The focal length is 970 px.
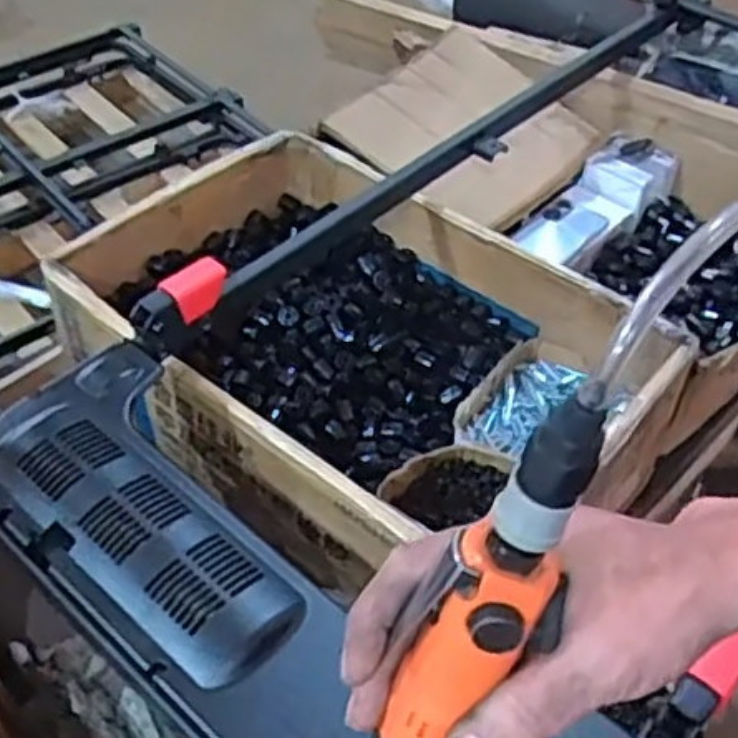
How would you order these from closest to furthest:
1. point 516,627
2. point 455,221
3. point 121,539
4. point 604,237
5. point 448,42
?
point 516,627, point 121,539, point 455,221, point 604,237, point 448,42

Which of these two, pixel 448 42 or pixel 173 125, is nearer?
pixel 448 42

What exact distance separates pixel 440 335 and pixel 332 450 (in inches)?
7.18

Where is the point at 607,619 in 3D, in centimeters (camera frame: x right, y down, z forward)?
(8.9, 9.4, 36.6)

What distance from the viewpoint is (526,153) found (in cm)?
122.8

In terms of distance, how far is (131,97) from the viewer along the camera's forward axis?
2.777 meters

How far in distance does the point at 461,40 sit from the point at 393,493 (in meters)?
0.724

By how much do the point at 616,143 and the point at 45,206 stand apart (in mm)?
1476

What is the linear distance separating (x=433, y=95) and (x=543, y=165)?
0.170 metres

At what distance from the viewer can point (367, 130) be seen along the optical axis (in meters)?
1.202

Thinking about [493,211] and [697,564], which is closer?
[697,564]

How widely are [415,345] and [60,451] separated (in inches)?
17.24

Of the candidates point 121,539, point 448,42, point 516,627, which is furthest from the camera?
point 448,42

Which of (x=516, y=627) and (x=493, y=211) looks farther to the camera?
(x=493, y=211)

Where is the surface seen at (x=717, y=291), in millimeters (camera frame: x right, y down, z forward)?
(399, -89, 1125)

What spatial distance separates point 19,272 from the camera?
7.221 ft

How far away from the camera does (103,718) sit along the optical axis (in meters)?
0.598

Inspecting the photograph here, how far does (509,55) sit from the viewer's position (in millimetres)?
1309

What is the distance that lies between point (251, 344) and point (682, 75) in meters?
0.684

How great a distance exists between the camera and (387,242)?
1.084 m

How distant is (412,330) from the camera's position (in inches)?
40.19

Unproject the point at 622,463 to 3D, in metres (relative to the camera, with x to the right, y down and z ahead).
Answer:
(0.222, 0.083, 0.859)

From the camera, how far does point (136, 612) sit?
59.2 centimetres
